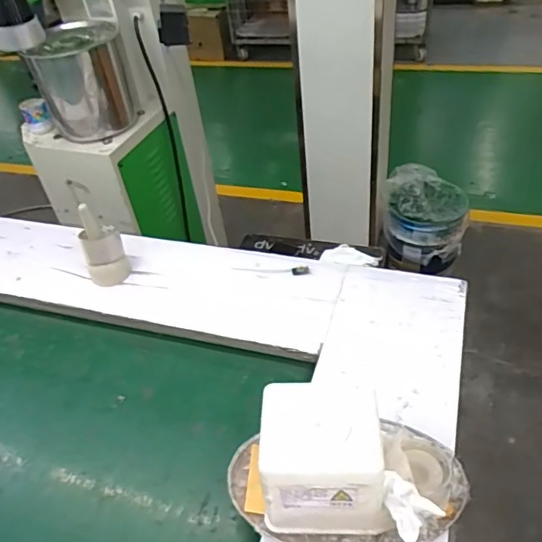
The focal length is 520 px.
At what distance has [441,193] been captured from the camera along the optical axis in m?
1.993

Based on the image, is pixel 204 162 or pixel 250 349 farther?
pixel 204 162

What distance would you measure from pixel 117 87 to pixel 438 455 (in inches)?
49.47

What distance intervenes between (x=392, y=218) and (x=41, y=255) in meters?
1.265

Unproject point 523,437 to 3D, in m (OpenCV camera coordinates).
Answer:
(0.763, 0.502, 1.571)

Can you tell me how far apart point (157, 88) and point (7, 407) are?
1.041 m

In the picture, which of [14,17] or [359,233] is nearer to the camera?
[14,17]

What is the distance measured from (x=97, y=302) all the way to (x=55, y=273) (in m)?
0.199

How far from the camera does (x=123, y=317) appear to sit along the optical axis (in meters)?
1.096

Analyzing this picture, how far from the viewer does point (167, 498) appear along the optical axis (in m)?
0.834

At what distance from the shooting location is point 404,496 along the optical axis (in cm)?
62.6

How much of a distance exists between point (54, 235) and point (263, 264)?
573mm

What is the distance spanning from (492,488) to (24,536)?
3.966ft

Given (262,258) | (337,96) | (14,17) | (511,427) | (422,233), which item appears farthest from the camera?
(422,233)

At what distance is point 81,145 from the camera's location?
4.890 ft

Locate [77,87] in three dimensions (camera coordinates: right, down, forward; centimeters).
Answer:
(-52.6, -50.0, 141.8)

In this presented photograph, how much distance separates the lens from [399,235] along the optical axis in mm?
2003

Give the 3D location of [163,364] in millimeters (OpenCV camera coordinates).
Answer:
(-211, 184, 1024)

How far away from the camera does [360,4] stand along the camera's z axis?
5.095 feet

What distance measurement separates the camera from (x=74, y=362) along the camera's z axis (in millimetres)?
1066

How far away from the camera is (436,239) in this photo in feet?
6.366

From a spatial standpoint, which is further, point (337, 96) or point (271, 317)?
point (337, 96)

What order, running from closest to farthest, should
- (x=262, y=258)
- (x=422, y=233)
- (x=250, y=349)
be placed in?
(x=250, y=349) < (x=262, y=258) < (x=422, y=233)
